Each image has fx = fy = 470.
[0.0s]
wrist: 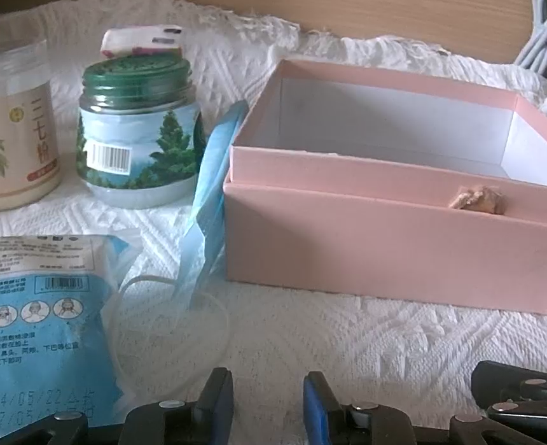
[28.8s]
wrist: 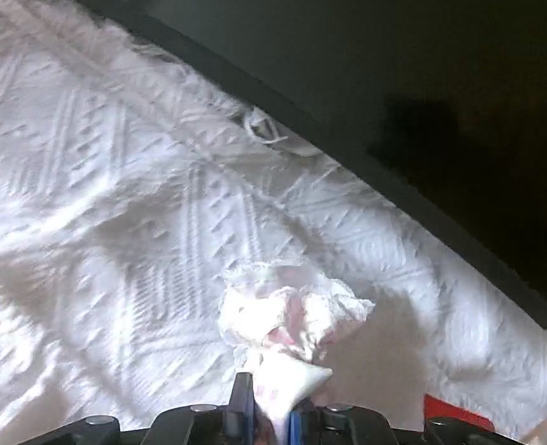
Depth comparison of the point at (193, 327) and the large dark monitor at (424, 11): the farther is the large dark monitor at (424, 11).
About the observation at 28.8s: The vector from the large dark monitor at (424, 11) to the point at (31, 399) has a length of 324 mm.
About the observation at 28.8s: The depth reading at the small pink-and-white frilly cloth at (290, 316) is 137 mm.
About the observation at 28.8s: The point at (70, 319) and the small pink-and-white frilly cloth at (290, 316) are 106 mm apart.
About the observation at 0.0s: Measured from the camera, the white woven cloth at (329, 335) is 189 mm away.
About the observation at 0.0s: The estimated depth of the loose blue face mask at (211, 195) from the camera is 193 mm.
